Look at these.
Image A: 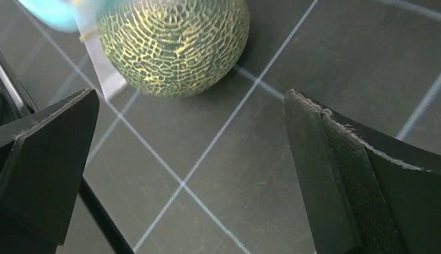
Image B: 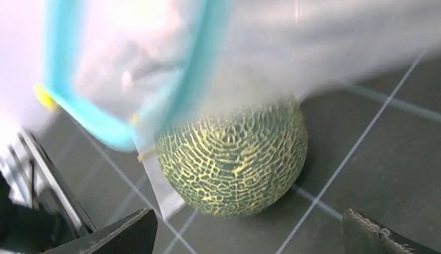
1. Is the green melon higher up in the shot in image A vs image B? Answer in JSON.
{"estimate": "yes"}
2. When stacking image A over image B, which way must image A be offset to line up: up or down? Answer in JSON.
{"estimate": "down"}
